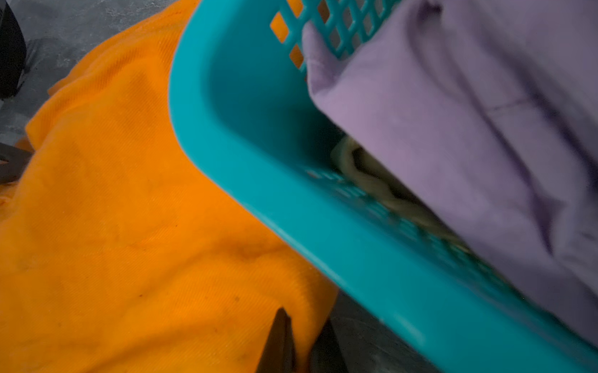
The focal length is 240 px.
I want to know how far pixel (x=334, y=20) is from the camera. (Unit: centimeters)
Looks like 10.0 cm.
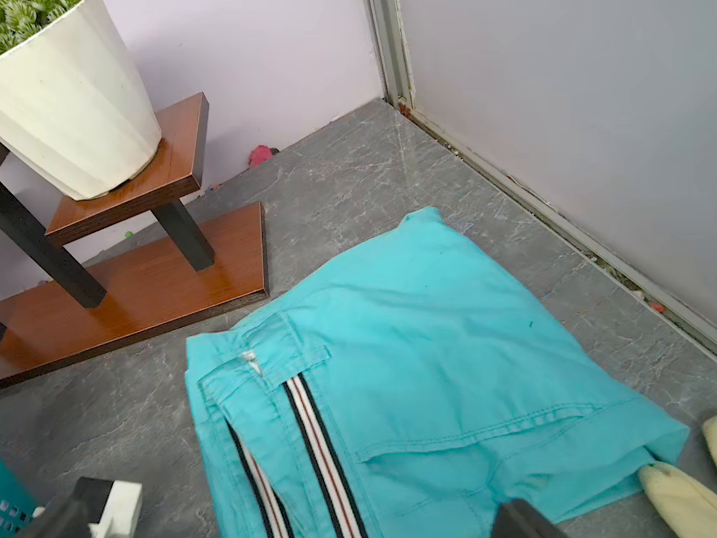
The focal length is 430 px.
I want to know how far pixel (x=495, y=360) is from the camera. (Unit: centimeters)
Looks like 31.2 cm.
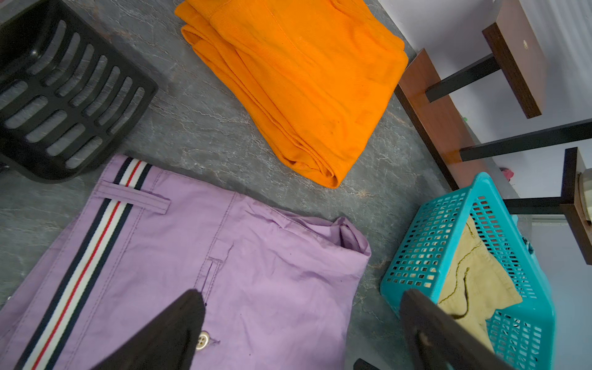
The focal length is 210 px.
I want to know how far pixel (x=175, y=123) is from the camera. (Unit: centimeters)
Looks like 22.6 cm.
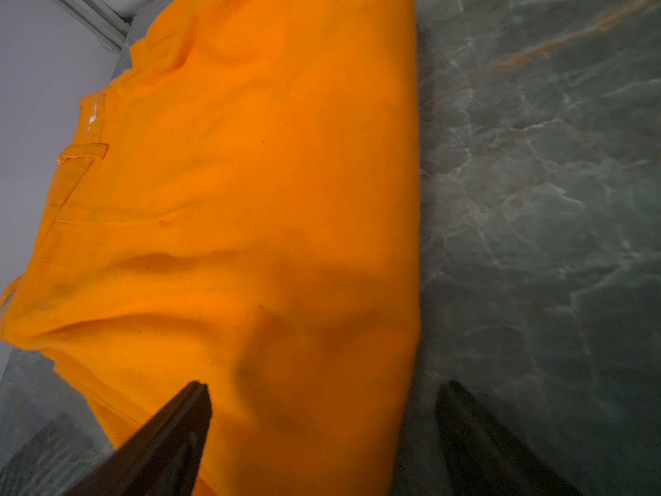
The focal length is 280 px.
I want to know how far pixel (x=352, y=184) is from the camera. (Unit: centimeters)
Looks like 11.5 cm.
